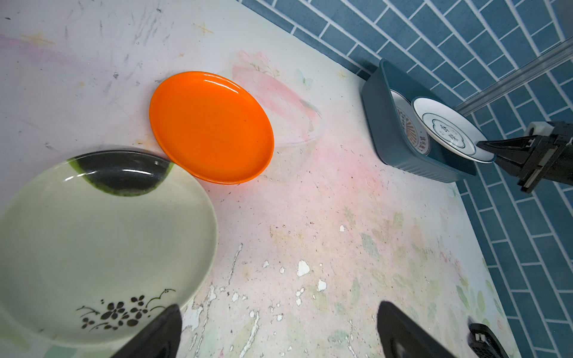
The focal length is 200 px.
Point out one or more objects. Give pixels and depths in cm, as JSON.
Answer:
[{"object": "cream plate", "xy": [92, 232], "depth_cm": 17.3}]

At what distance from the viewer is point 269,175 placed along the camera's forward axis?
11.24 inches

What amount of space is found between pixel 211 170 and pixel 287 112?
180 millimetres

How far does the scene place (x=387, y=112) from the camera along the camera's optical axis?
1.353ft

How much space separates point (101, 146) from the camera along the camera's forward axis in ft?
0.650

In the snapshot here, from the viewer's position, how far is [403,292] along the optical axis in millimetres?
347

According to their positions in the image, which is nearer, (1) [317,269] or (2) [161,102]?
(2) [161,102]

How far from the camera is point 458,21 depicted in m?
0.457

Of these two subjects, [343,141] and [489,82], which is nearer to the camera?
[343,141]

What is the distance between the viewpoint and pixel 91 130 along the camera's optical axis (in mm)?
198

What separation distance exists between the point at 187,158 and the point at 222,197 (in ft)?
0.184

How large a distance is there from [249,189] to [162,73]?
0.177m

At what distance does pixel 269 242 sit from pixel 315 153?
6.80 inches

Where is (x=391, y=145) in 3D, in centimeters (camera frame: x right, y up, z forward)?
(23.0, 9.5, 40.9)

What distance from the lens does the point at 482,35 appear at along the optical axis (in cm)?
48.9

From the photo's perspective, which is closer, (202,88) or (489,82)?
(202,88)

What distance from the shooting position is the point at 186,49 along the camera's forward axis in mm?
288

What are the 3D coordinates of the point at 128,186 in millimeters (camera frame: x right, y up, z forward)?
(-144, 9, 193)
